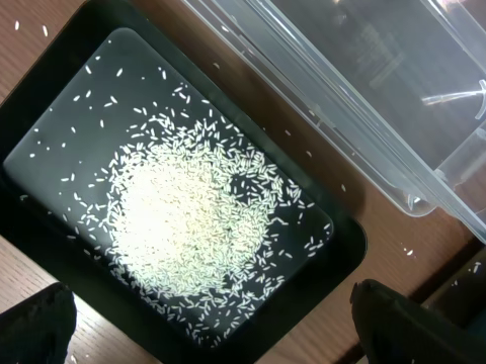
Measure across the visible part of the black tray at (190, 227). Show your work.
Real size ≈ 27.9 cm
Edges: (20, 82), (298, 320)
Apparent size = √((298 − 20)² + (320 − 82)²) = 366 px
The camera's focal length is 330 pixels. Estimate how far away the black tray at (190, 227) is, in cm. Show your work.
Depth = focal length × real size ÷ apparent size = 330 × 27.9 ÷ 366 = 25.2 cm
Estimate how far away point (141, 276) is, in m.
0.29
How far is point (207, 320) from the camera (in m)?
0.30
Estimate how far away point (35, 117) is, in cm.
26.1
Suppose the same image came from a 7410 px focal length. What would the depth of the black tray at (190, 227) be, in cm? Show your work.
Depth = focal length × real size ÷ apparent size = 7410 × 27.9 ÷ 366 = 564.9 cm
